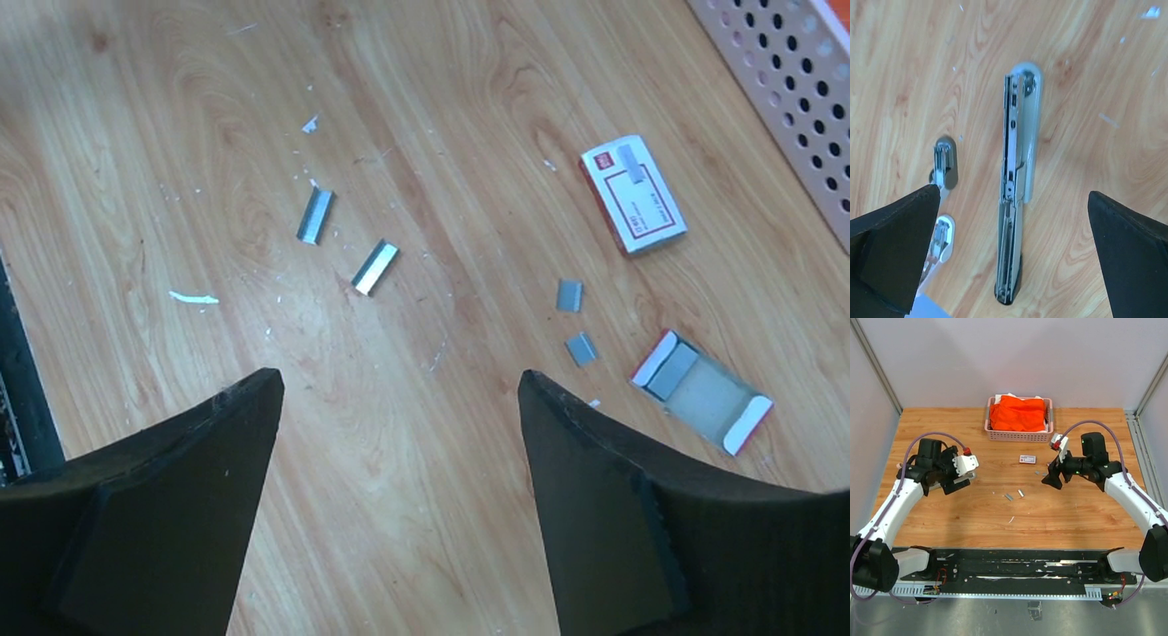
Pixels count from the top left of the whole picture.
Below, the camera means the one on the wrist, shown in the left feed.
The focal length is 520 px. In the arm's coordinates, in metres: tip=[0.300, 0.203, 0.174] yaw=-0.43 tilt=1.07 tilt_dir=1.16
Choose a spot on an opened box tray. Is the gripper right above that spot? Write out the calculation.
Opened box tray: pixel (700, 392)
Where the gripper would land: (422, 402)
Error right in the picture ≈ 0.161 m
Error up in the picture ≈ 0.004 m
Picture right, in the arm's axes = (cos(yaw), sin(yaw)) = (cos(-0.43), sin(-0.43)) = (0.909, -0.417)
Picture up, in the arm's axes = (-sin(yaw), cos(yaw)) = (0.417, 0.909)
Move = error right × picture right + error up × picture up = 0.161 × (0.909, -0.417) + 0.004 × (0.417, 0.909) = (0.148, -0.064) m
Target = tip + move = (0.300, 0.203) + (0.148, -0.064) = (0.448, 0.139) m
Distance to move = √(0.148² + (-0.064)²) = 0.161 m
Lined up (within 0.02 m)? 0.161 ≥ 0.02, so no
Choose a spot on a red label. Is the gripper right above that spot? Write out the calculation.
Red label: pixel (604, 161)
Where the gripper would land: (422, 402)
Error right in the picture ≈ 0.114 m
Error up in the picture ≈ 0.143 m
Picture right, in the arm's axes = (cos(yaw), sin(yaw)) = (cos(-0.43), sin(-0.43)) = (0.909, -0.417)
Picture up, in the arm's axes = (-sin(yaw), cos(yaw)) = (0.417, 0.909)
Move = error right × picture right + error up × picture up = 0.114 × (0.909, -0.417) + 0.143 × (0.417, 0.909) = (0.163, 0.082) m
Target = tip + move = (0.300, 0.203) + (0.163, 0.082) = (0.463, 0.285) m
Distance to move = √(0.163² + 0.082²) = 0.182 m
Lined up (within 0.02 m)? 0.182 ≥ 0.02, so no
